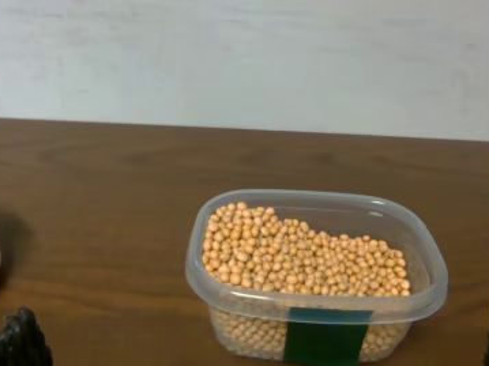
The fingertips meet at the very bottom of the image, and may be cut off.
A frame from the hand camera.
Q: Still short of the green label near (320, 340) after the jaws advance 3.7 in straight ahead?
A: Yes
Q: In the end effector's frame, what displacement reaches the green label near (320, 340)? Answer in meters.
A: Right: 0.037 m, down: 0.117 m and forward: 0.135 m
